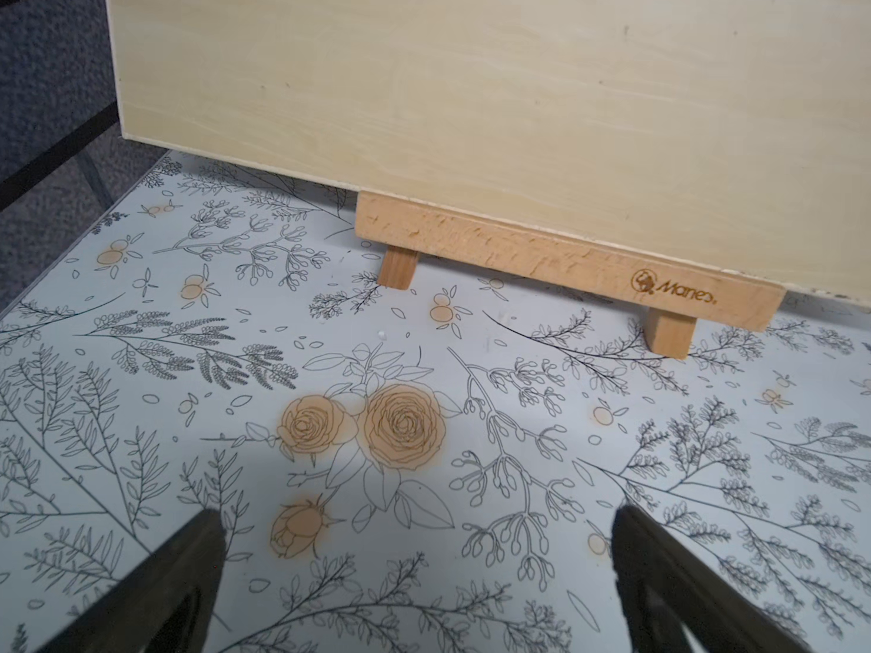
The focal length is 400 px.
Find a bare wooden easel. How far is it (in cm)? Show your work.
Location: (684, 292)
Edge pixels: (361, 237), (763, 329)
Span in pixels = √((763 − 361)² + (329 − 237)²) = 412 px
True span ≈ 18.4 cm
Distance = focal length × true span ÷ span in pixels = 400 × 18.4 ÷ 412 = 17.9 cm
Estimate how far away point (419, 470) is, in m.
0.169
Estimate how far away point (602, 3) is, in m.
0.154
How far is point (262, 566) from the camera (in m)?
0.144
